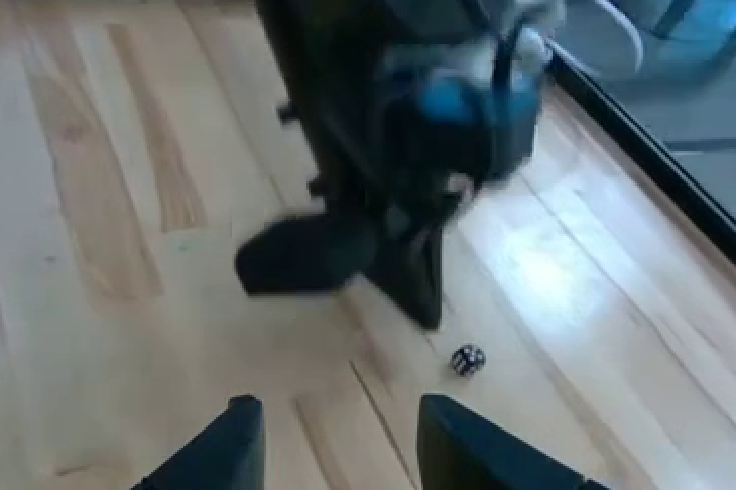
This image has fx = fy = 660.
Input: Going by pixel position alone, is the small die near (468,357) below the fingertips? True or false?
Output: False.
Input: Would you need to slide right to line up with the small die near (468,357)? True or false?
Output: True.
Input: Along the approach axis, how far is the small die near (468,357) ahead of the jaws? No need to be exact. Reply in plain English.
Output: To be level with the small die near (468,357), the gripper must still advance 26 cm.
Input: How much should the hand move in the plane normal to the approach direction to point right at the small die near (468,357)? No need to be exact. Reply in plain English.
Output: The alignment correction needed for the small die near (468,357) in the end effector's frame is 9 cm to the right and 10 cm down.
